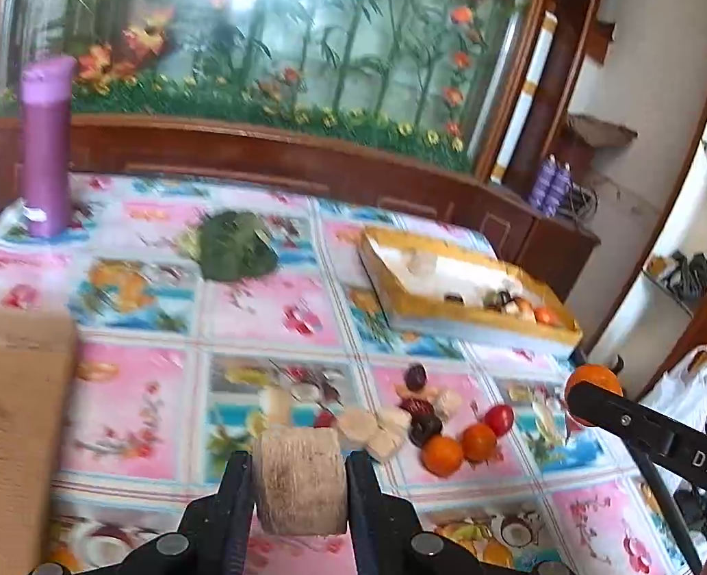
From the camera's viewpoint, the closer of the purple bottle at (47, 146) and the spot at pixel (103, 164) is the purple bottle at (47, 146).
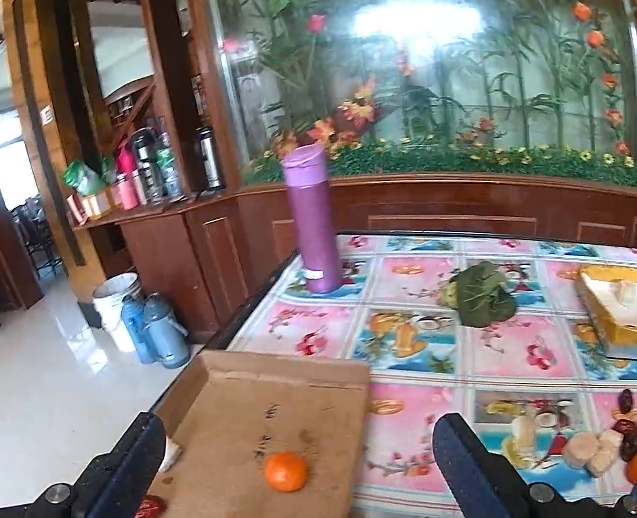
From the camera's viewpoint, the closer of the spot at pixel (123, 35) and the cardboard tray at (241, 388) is the cardboard tray at (241, 388).
